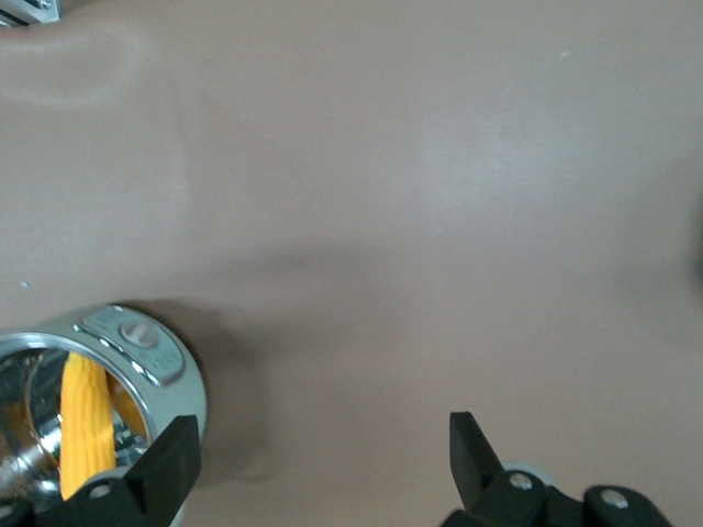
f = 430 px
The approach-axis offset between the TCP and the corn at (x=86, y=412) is 11.3 inches.
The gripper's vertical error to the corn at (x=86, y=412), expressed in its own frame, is 5.4 inches down.
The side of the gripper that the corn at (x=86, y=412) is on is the left.
